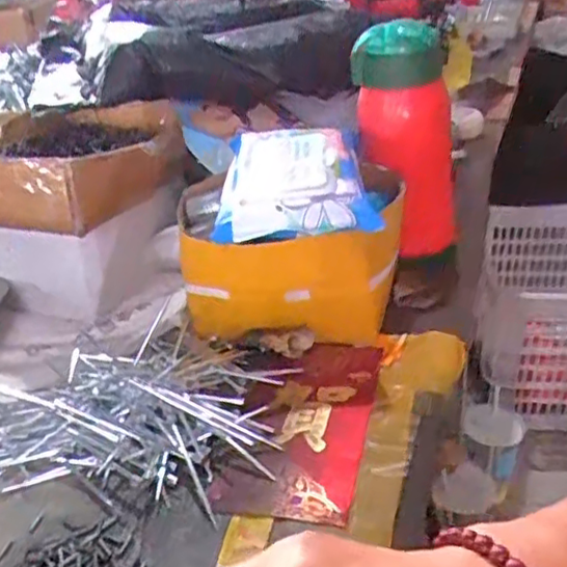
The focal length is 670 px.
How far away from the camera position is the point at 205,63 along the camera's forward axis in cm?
66.3

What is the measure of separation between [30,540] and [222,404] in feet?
0.47

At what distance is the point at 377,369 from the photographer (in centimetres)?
47.9

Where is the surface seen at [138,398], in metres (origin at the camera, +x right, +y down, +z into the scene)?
(-0.095, 0.075, 0.437)

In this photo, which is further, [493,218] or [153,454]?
[493,218]

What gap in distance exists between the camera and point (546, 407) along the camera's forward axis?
4.082ft

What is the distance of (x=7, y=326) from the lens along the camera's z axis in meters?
0.59

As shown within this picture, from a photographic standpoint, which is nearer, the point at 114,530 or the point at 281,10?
the point at 114,530

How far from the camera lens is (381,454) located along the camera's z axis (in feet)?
1.35

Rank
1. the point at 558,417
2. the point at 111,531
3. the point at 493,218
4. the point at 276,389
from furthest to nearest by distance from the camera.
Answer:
the point at 493,218 > the point at 558,417 > the point at 276,389 > the point at 111,531

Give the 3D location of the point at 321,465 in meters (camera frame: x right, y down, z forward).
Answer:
(0.023, 0.111, 0.406)

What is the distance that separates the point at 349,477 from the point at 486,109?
866 mm

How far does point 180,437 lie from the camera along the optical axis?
0.42 metres

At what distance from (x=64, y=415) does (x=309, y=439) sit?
0.17m

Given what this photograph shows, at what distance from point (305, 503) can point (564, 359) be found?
97.3cm

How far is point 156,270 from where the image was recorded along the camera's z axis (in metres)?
0.66

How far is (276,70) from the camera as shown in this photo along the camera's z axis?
665mm

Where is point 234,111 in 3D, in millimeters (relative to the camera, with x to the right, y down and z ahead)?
(-51, -179, 698)

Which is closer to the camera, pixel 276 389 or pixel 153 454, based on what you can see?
pixel 153 454

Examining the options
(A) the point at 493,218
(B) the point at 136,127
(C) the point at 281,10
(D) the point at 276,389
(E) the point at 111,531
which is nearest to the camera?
(E) the point at 111,531

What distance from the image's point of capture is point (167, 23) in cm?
82.2

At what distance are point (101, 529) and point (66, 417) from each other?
0.09 metres

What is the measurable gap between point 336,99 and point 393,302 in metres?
0.26
